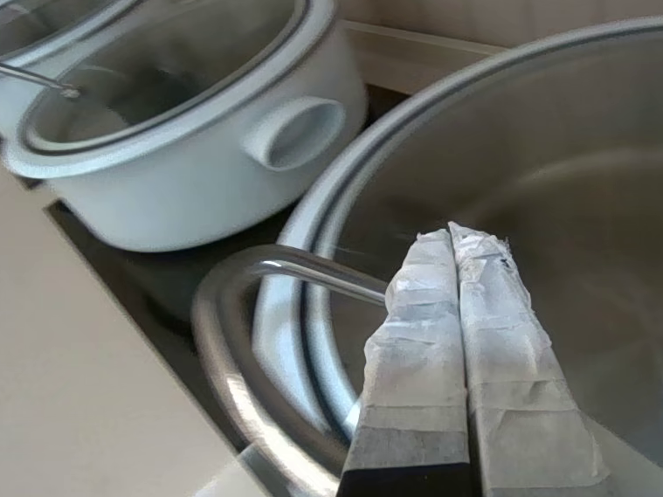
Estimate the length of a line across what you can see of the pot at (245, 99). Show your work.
True size ≈ 28.7 cm
Edge pixels: (60, 196), (347, 46)
Apparent size = √((347 - 60)² + (196 - 46)²) = 324 px
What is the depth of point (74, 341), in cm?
46.5
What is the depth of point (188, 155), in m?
0.440
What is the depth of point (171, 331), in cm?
44.0
